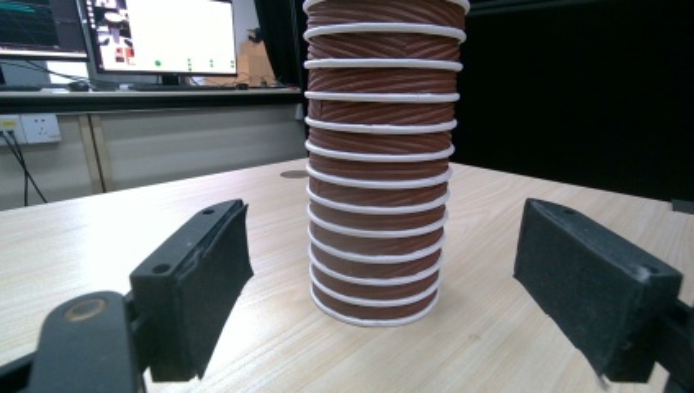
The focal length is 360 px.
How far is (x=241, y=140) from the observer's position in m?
1.569

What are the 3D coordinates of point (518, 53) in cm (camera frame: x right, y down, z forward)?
(36.6, -30.8, 75.7)

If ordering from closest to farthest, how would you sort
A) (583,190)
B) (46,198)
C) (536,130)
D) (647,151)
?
1. (583,190)
2. (647,151)
3. (536,130)
4. (46,198)

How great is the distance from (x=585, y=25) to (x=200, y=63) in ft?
5.035

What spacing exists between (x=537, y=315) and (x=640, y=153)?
0.618 meters

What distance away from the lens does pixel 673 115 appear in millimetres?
608

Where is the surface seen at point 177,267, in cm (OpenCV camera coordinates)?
(-3.2, 1.3, 6.6)

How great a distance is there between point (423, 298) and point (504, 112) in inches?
27.92

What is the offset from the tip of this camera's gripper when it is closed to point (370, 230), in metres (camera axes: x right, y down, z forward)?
(0.003, 0.010, 0.075)

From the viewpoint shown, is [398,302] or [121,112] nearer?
[398,302]

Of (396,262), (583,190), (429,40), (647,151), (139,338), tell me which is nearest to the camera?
(139,338)

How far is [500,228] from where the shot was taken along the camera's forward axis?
0.349m

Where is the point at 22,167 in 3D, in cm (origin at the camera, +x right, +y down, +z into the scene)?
(-101.5, -9.1, 110.0)

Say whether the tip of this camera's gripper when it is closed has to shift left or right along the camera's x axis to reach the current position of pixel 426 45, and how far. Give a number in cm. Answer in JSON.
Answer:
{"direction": "right", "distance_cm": 2.7}

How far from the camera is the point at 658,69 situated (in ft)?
2.007

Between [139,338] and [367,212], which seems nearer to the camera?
[139,338]

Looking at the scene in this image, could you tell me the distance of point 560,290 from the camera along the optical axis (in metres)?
0.083

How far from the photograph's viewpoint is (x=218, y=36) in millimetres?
1675

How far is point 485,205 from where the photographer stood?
0.417 metres

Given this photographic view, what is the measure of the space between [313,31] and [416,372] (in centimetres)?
17.6

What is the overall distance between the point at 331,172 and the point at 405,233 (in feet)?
0.167

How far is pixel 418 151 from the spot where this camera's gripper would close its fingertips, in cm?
7.8

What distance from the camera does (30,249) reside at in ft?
0.962

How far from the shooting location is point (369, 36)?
16.2 cm

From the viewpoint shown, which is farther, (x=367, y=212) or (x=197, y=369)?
(x=367, y=212)

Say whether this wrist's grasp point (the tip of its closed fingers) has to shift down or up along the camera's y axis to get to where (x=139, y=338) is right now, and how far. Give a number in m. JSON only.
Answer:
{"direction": "down", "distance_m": 0.018}

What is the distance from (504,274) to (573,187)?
1.006 feet
